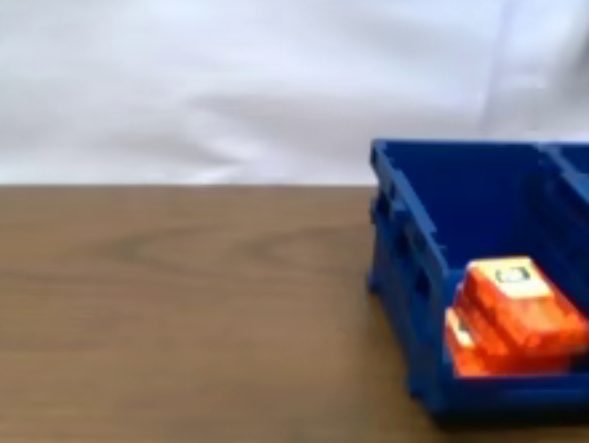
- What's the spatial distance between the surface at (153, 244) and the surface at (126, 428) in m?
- 0.178 m
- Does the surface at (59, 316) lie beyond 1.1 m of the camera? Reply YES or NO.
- NO
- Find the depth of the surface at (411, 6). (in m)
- 0.571 m
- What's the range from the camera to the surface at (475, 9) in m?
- 0.576 m
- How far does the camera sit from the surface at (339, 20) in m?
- 0.570 m
